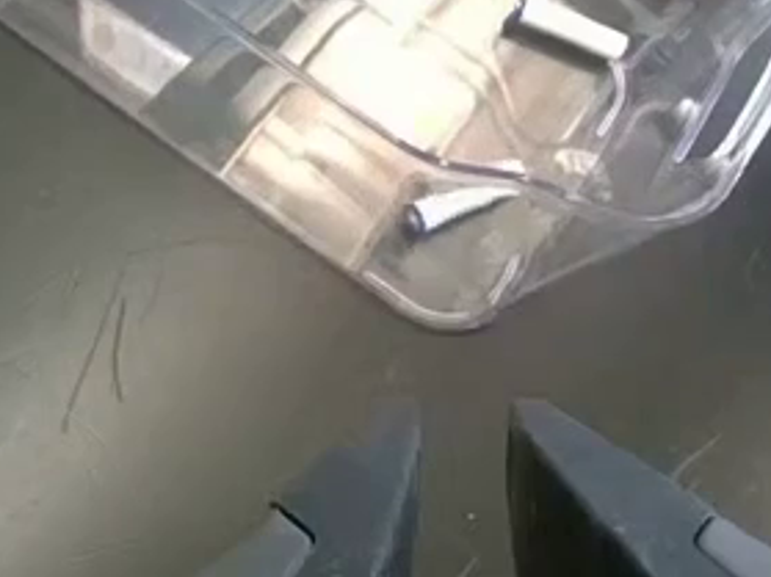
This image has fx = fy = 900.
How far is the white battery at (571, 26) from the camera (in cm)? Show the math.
Real size: about 4.4 cm
Edge pixels: (519, 6), (626, 49)
Size in pixels = sqrt((626 - 519)^2 + (49 - 6)^2) = 115 px
Distance from the camera = focal length * real size / size in pixels = 900 * 4.4 / 115 = 34.4 cm
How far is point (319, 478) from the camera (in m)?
0.08
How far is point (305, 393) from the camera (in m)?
0.26
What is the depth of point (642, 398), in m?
0.29
